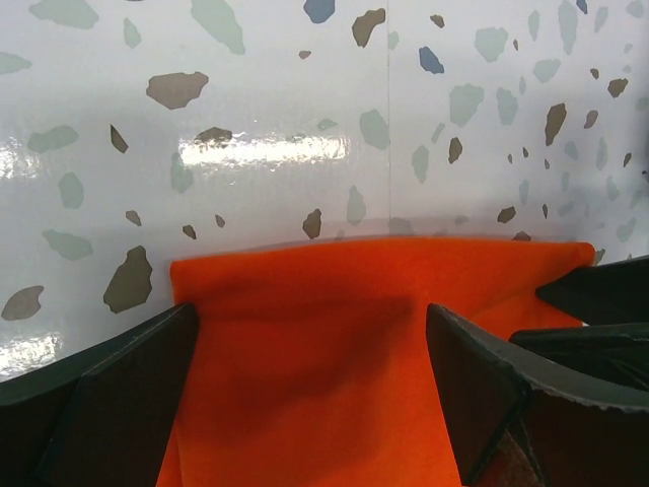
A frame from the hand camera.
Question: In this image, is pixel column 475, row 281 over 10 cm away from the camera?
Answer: yes

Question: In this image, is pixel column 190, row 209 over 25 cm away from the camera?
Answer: no

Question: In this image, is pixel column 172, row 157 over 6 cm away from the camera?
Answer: yes

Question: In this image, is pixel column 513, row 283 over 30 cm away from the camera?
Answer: no

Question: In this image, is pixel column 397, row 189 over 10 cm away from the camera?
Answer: yes

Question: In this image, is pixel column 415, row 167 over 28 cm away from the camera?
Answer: no

